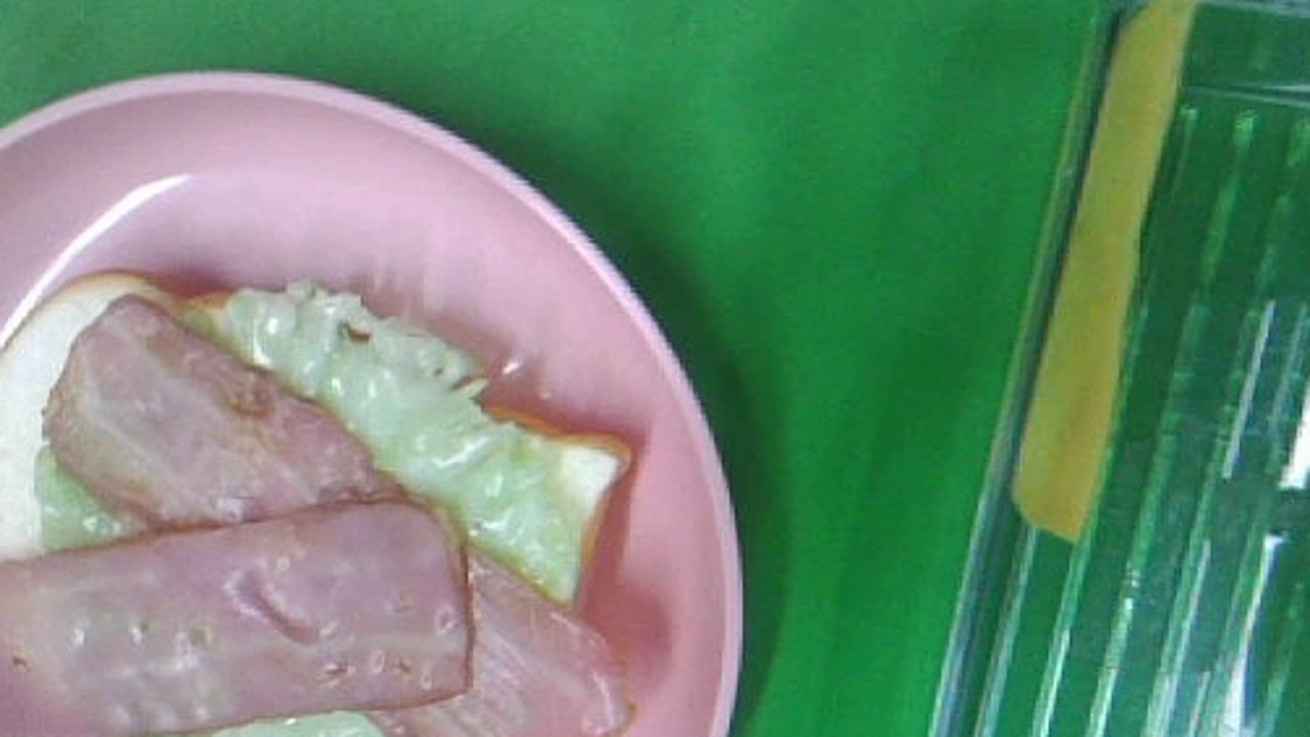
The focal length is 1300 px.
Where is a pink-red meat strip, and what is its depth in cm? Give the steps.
Position in the image: (330, 607)
Edges: (186, 531), (208, 726)
Apparent span = sqrt((208 - 186)**2 + (726 - 531)**2) = 196 px
Actual span ~ 4.2 cm
Depth = focal length * actual span / apparent span = 1300 * 4.2 / 196 = 27.9 cm
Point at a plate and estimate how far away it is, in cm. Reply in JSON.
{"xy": [202, 181], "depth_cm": 28.3}
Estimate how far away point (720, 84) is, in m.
0.274
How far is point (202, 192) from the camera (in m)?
0.284
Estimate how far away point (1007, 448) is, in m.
0.277
